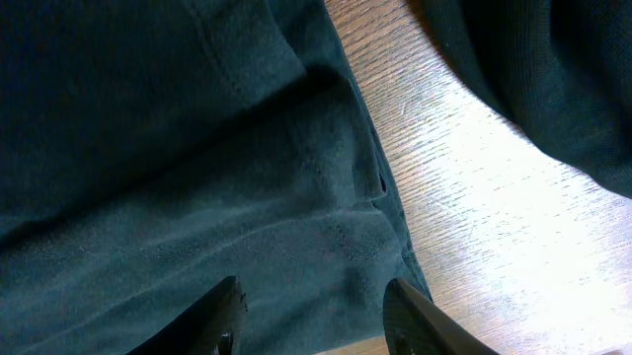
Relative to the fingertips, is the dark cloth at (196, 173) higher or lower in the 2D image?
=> higher
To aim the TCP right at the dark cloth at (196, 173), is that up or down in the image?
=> up
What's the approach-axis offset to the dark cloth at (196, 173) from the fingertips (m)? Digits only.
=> 0.035
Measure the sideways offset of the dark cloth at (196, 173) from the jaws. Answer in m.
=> left by 0.043
